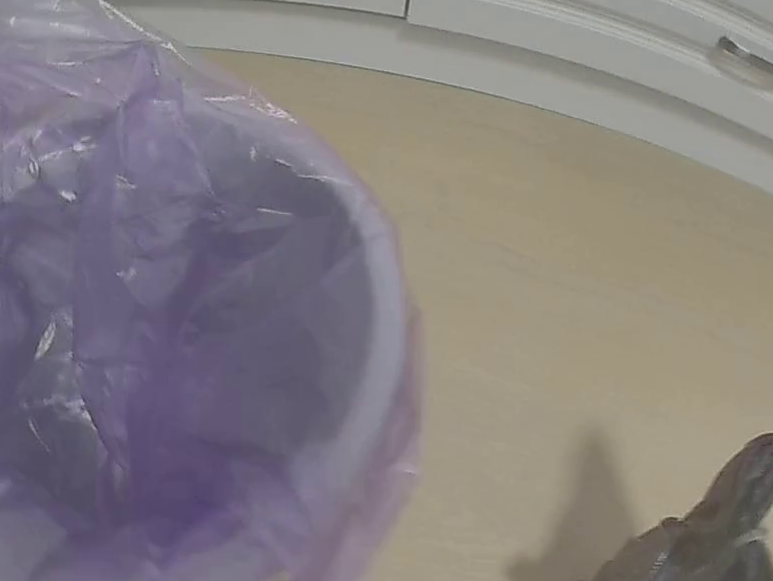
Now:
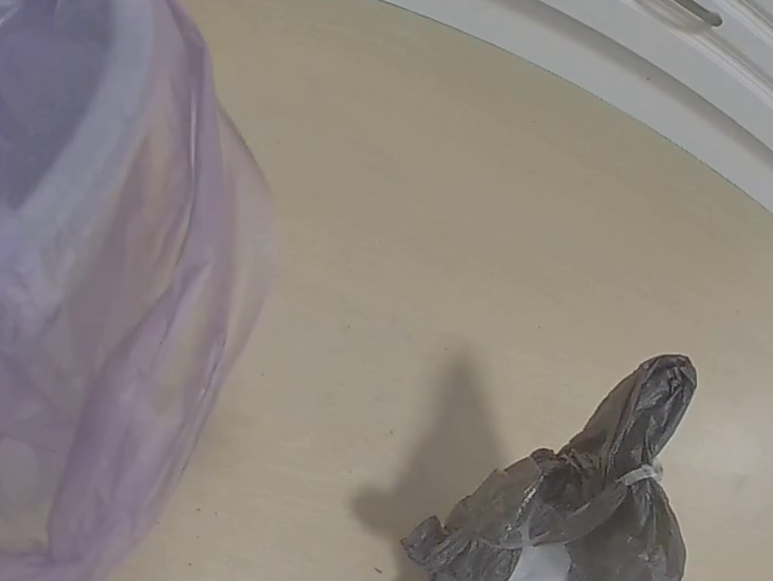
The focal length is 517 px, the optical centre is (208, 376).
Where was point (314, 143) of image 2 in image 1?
[447, 246]
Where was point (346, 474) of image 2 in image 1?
[500, 546]
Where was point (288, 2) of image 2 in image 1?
[403, 107]
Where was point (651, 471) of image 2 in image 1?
[758, 534]
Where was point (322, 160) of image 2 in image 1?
[456, 262]
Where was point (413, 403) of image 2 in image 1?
[555, 480]
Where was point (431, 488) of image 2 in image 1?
[574, 554]
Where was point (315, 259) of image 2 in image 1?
[460, 356]
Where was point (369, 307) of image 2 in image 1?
[510, 396]
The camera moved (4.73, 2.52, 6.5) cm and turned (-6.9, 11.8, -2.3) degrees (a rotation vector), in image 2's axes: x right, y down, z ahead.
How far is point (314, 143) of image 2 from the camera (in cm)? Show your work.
Same point in image 1: (447, 246)
Lens distortion: too large to triangulate
Depth by eye ≈ 41.5 cm
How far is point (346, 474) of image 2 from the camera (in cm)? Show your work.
Same point in image 1: (500, 546)
Lens distortion: too large to triangulate
Depth by eye ≈ 32.4 cm
